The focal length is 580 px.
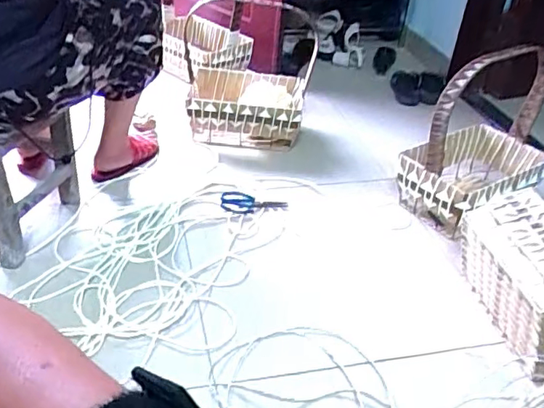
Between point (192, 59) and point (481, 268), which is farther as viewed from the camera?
point (192, 59)

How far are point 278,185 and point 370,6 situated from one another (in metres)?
1.322

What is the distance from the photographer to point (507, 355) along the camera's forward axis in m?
1.144

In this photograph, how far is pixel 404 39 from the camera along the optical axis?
2462 millimetres

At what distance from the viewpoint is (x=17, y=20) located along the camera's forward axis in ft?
3.610

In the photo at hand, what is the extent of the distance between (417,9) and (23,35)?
1.950 metres

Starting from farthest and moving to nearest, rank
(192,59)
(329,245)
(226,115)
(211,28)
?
(211,28), (192,59), (226,115), (329,245)

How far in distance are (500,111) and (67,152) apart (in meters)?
1.643

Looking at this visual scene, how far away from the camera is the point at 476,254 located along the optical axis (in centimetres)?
121.2

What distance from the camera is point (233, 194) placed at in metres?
1.485

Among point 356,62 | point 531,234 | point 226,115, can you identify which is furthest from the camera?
point 356,62

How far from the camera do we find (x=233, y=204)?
4.788ft

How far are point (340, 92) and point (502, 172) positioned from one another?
780 mm

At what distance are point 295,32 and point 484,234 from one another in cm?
135.3

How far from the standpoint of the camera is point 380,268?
140.5cm

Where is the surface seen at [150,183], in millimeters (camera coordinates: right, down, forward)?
(-333, -57, 1568)

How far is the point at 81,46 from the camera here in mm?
1153

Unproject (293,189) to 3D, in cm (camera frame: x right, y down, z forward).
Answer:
(5.8, -3.8, 154.8)

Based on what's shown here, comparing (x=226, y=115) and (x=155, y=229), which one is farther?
(x=226, y=115)

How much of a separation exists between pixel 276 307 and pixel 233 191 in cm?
37.8

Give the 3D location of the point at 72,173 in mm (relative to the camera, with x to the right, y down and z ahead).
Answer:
(-475, -74, 1356)

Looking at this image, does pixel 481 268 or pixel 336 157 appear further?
pixel 336 157

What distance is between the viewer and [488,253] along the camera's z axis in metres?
1.163
